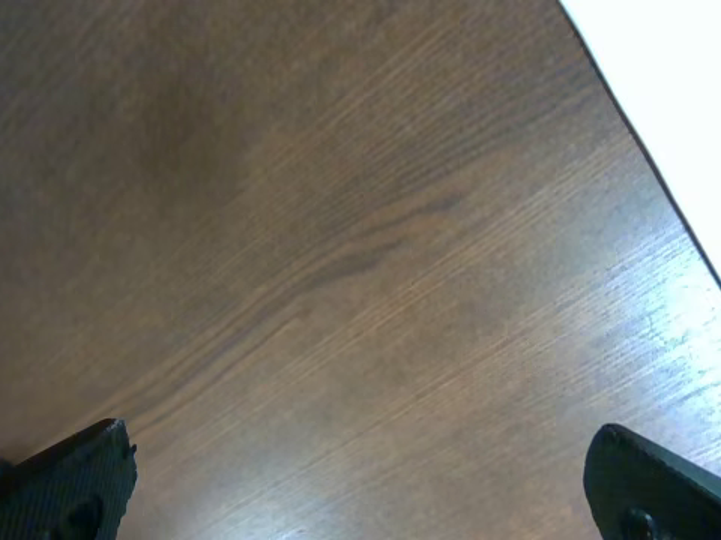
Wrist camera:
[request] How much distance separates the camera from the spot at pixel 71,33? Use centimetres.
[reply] around 24.5 cm
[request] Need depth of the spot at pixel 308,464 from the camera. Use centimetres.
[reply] around 28.5 cm
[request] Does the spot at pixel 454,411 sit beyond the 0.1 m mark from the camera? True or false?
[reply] true
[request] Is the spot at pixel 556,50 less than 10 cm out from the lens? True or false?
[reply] false
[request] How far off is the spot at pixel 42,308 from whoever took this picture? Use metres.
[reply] around 0.285 m
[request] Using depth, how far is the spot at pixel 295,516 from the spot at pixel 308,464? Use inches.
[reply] around 1.5 in
